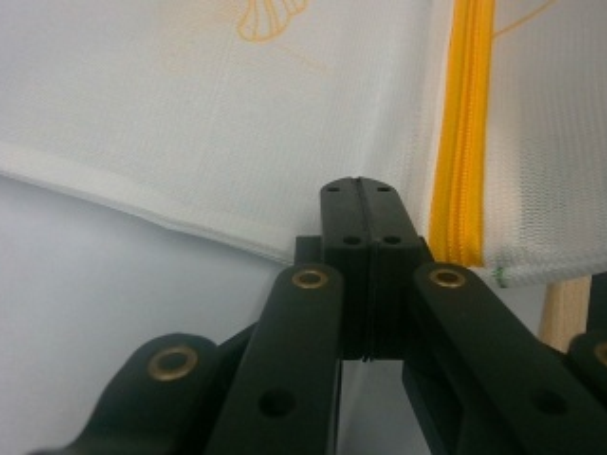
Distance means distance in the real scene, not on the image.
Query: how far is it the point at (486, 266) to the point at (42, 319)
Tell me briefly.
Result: About 0.105 metres apart.
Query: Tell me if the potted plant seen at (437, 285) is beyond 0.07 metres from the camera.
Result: This image doesn't seem to have a potted plant in it.
